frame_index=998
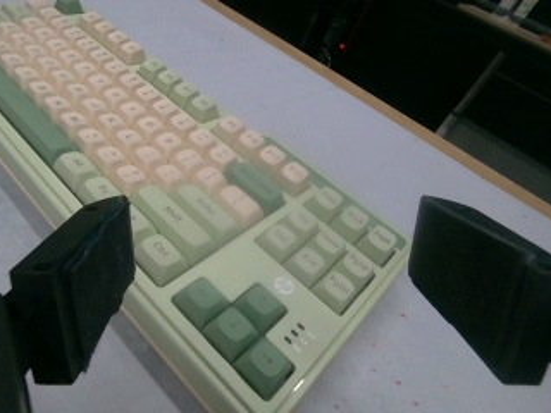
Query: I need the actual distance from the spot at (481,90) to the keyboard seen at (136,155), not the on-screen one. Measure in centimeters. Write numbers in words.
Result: One hundred sixty centimetres.
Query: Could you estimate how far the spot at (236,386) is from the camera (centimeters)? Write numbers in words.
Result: Fourteen centimetres.
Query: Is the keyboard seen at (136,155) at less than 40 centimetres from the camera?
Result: Yes.
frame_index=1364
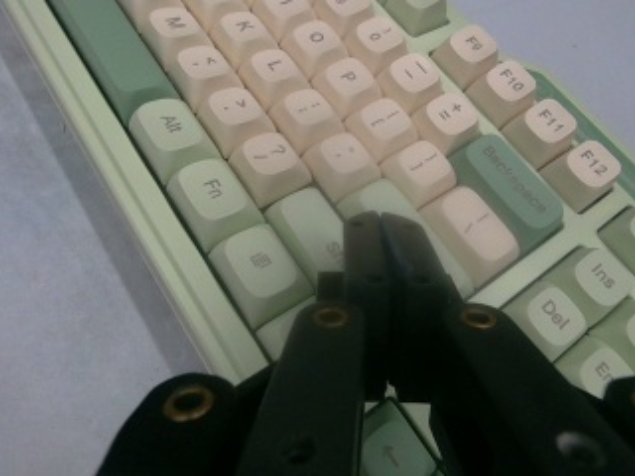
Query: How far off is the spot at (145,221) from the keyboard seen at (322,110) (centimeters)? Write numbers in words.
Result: Six centimetres.
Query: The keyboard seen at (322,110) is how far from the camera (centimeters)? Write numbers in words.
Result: Thirteen centimetres.
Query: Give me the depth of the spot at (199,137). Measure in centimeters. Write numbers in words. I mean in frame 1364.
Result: Twelve centimetres.
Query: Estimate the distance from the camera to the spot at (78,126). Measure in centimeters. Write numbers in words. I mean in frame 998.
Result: Twenty-one centimetres.
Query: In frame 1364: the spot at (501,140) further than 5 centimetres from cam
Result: Yes.
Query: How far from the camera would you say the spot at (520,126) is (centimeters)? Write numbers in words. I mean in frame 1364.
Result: Thirteen centimetres.
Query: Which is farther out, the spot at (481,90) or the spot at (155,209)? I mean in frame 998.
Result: The spot at (481,90).
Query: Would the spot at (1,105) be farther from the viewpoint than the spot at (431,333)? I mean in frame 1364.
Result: Yes.
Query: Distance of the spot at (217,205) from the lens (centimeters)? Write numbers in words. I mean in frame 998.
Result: Twenty centimetres.
